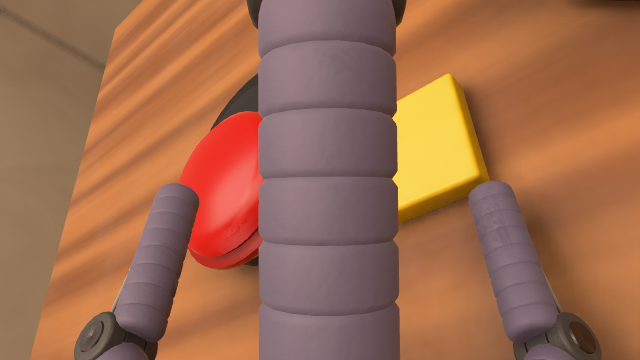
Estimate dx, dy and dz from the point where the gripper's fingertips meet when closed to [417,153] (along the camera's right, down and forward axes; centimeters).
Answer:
(3.4, 0.6, 4.8)

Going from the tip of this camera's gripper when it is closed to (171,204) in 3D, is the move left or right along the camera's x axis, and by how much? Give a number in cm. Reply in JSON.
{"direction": "left", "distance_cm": 4.8}

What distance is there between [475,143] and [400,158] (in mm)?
29

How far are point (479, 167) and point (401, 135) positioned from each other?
0.121 feet

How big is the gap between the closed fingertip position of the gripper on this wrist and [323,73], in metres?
0.091

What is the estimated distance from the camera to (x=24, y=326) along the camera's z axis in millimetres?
1930

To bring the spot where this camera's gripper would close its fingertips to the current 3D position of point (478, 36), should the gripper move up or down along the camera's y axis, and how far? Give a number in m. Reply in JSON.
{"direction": "up", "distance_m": 0.045}

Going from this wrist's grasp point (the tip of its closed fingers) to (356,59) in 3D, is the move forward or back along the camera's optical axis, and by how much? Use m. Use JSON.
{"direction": "back", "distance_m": 0.090}

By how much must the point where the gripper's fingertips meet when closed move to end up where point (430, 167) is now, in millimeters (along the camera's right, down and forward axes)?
(37, 11, 42)

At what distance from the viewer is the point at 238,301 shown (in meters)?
0.233

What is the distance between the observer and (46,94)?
243.5cm

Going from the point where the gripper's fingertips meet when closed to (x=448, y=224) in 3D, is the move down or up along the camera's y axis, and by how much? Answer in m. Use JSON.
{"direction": "down", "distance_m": 0.032}

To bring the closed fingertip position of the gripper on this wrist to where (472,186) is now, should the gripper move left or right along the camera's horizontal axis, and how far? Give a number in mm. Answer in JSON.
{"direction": "right", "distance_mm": 50}

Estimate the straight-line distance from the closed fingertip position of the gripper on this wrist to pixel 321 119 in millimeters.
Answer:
92

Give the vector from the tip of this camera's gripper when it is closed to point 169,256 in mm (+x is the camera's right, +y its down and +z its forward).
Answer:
(-46, 37, 0)

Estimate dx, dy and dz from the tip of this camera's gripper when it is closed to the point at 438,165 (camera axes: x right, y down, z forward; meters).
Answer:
(0.040, 0.010, 0.040)

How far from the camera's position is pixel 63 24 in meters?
2.527

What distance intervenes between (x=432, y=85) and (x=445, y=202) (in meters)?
0.049

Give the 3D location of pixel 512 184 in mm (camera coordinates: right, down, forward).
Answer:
(67, 2, 163)

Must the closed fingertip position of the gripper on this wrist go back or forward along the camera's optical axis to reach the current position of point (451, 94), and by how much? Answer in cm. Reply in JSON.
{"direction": "forward", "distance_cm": 4.9}
